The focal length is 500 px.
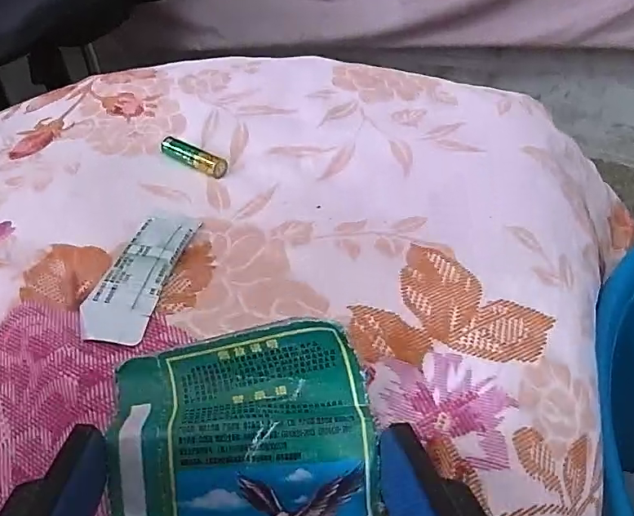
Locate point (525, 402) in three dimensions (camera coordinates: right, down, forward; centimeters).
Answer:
(6.1, 3.9, 13.1)

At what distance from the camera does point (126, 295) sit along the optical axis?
154 mm

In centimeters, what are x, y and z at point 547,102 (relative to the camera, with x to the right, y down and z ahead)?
(53.9, -36.2, 103.1)

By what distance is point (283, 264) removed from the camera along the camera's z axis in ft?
0.584

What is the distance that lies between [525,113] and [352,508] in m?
0.242

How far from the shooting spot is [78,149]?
0.257 meters

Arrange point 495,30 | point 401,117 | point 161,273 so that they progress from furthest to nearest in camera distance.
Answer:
point 495,30
point 401,117
point 161,273

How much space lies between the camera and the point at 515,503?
0.363ft

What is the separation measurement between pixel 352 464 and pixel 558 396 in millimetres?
71

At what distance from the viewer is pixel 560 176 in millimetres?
228

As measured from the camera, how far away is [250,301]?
162 mm

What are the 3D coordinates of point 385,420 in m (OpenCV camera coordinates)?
(0.019, 0.042, 0.126)

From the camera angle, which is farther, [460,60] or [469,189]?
[460,60]

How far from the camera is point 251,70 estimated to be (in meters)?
0.308

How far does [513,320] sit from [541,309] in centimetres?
1.4

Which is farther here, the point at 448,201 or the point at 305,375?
the point at 448,201

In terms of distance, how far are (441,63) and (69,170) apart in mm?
982

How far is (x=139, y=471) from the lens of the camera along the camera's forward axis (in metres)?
0.103

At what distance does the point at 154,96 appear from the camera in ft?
0.962

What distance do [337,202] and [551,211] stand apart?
95 mm

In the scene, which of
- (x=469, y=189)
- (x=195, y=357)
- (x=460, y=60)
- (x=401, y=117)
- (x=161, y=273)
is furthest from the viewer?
(x=460, y=60)

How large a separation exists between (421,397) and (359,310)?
3.7 centimetres
